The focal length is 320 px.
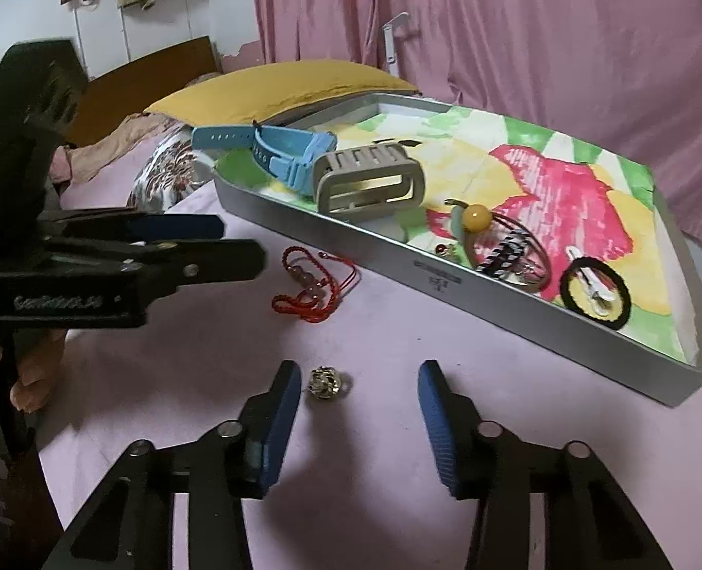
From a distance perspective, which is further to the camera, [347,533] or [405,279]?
[405,279]

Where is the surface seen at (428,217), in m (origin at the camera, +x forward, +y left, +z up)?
(0.202, -0.051, 0.045)

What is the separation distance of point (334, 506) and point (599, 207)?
0.295 meters

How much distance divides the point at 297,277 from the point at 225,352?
0.189 ft

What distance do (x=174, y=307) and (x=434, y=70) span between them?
137.1 cm

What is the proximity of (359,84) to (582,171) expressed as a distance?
1.886 ft

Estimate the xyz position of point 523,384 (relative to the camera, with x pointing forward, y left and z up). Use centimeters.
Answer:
(12.3, -7.8, -4.5)

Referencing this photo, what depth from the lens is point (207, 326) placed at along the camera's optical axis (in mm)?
155

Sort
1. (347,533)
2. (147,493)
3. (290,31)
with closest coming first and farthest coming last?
(147,493), (347,533), (290,31)

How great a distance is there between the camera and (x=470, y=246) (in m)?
0.173

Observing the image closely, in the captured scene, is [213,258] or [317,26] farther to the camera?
[317,26]

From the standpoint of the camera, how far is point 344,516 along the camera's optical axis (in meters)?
0.093

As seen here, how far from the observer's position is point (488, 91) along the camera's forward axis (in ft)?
3.274

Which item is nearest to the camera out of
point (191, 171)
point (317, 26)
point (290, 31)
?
point (191, 171)

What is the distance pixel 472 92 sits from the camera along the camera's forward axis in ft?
3.448

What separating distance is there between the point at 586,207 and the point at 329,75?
62.0 centimetres

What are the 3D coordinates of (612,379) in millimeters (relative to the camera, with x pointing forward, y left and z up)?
(116, -134, -48)

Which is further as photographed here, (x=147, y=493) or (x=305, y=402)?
(x=305, y=402)

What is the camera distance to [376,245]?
15.2 cm

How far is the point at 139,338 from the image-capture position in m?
0.151

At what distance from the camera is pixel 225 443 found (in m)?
0.068

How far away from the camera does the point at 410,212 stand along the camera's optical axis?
205mm

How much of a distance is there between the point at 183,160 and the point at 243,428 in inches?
23.42
